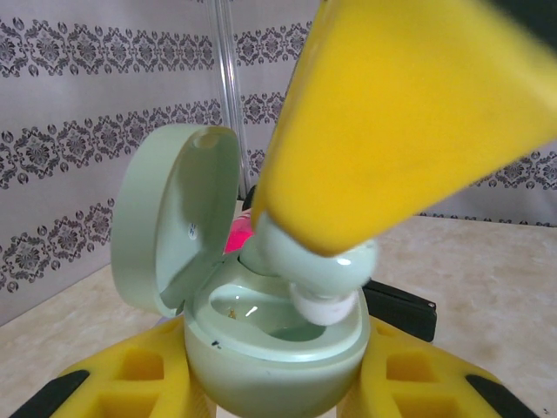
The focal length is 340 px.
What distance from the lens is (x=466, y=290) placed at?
42.3cm

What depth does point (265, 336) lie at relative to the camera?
0.198 ft

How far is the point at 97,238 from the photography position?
563 millimetres

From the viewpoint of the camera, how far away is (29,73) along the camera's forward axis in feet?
1.487

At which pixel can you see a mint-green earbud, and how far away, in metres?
(317,266), 0.052 metres

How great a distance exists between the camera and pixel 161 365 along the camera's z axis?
0.066m

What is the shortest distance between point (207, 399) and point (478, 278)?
0.470 metres

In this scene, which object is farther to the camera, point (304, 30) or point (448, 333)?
point (304, 30)

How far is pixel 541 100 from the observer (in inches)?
1.43

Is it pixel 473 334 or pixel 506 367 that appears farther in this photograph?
pixel 473 334

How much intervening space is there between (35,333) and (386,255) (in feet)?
1.607

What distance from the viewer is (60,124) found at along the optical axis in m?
0.495

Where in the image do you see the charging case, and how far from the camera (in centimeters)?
(278, 362), 5.7 centimeters

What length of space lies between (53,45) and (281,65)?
442 mm

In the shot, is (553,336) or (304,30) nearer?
(553,336)

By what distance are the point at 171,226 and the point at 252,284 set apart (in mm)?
23

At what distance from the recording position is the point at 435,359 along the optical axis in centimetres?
6.6

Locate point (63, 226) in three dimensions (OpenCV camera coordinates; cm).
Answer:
(-31.4, 2.3, 51.1)

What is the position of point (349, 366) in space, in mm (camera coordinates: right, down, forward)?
(14, 28, 61)
